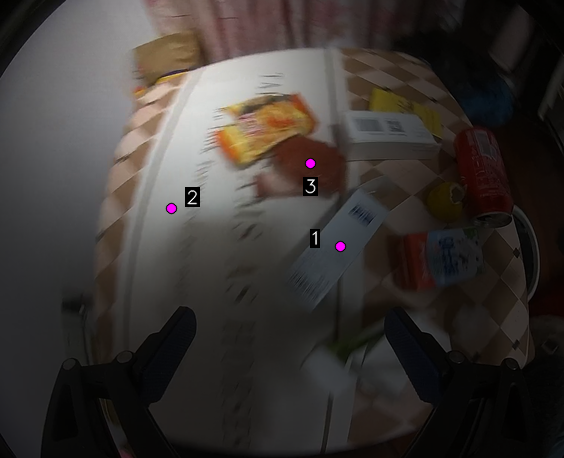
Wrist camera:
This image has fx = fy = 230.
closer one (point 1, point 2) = point 1
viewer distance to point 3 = 190 mm
